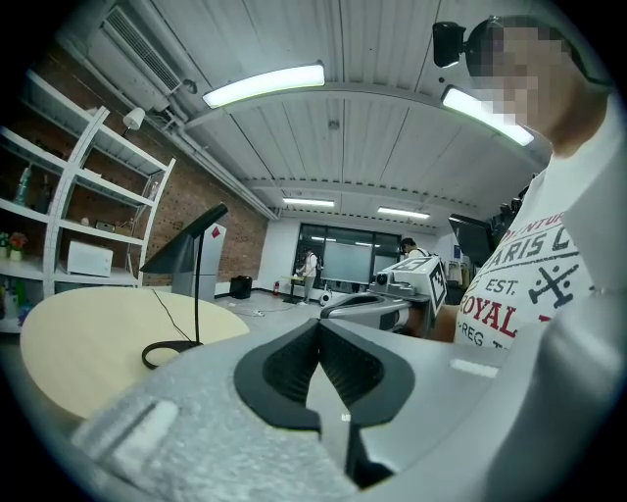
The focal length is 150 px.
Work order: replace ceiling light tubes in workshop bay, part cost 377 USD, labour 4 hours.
(1) How long would a straight line from the lamp at [177, 254] to pixel [196, 242] be? Answer in feet. Format: JSON
Solution: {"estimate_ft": 6.6}
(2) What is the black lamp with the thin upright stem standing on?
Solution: The black lamp is standing on the round, pale tabletop.
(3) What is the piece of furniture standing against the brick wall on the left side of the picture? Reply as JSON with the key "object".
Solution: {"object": "white shelving unit"}
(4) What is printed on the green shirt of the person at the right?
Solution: The shirt is white, with printed lettering including "ROYAL".
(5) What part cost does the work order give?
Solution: 377 USD
(6) Is the lamp at [177, 254] set back farther from the camera than pixel [185, 189]? Format: JSON
Solution: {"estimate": false}
